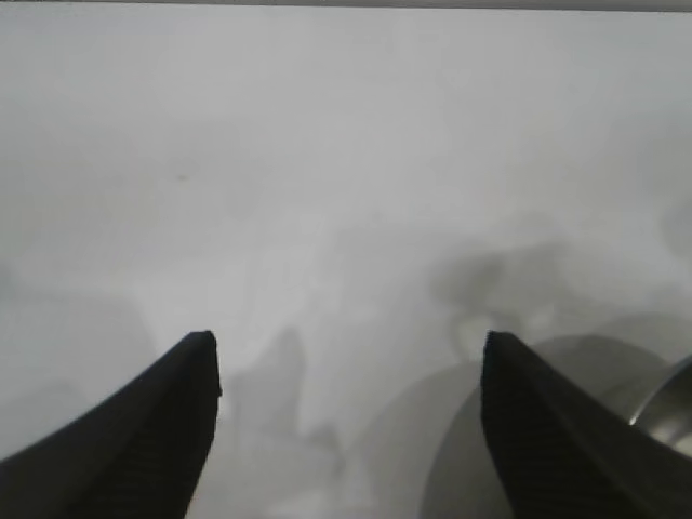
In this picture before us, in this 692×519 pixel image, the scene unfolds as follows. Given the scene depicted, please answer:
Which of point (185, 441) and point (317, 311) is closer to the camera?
point (185, 441)

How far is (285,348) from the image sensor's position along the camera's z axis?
25.8 cm

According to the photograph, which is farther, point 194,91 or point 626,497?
point 194,91

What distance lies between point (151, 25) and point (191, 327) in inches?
5.90

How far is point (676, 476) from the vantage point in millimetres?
71

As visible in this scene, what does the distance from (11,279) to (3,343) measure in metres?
0.025

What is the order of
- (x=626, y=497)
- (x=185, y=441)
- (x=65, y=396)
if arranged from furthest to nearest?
1. (x=65, y=396)
2. (x=185, y=441)
3. (x=626, y=497)

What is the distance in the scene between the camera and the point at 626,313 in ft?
1.105

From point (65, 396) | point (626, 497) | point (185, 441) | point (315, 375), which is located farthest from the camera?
point (315, 375)

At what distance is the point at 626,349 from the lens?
33.0 centimetres

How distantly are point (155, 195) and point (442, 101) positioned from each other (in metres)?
0.173

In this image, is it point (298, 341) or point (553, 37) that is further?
point (553, 37)

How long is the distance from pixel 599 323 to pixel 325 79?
21.0cm

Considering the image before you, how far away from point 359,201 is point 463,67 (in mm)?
118

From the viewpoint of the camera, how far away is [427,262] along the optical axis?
0.297 m

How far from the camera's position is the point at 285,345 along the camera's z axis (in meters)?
0.259

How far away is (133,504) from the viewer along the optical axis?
78 mm

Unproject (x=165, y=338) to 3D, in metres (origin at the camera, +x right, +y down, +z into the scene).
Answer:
(-0.080, 0.040, 0.241)

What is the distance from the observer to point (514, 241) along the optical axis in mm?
321

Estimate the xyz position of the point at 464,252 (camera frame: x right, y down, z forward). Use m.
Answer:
(0.061, 0.004, 0.308)

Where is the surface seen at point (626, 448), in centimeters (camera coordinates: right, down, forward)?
(3.8, 2.8, 7.9)

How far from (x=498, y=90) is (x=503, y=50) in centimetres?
3.1

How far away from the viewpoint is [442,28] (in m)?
0.345
